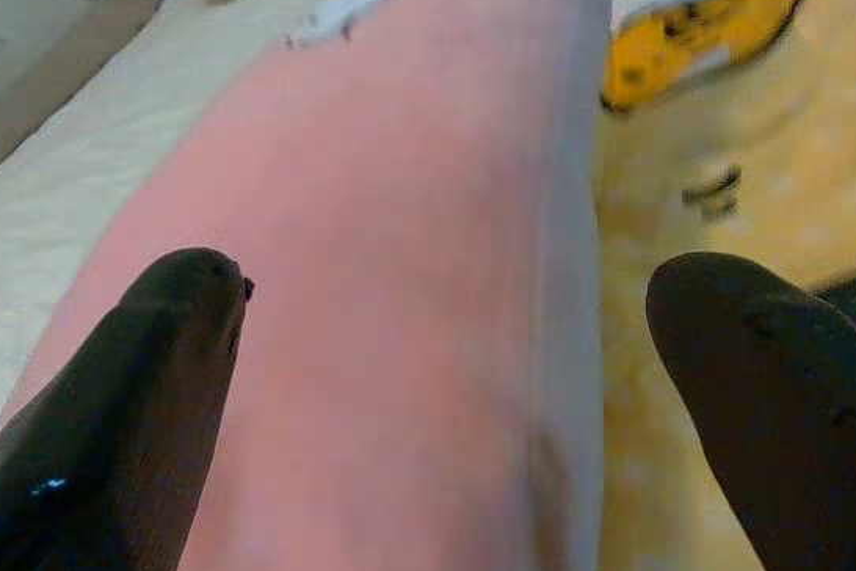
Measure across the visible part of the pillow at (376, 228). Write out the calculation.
True size ≈ 17.2 cm
Opposite edges: (112, 224), (594, 232)
Size in the image = √((594 - 112)² + (232 - 224)²) = 482 px
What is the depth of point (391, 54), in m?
0.220
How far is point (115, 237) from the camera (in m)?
0.232
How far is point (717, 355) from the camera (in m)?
0.084
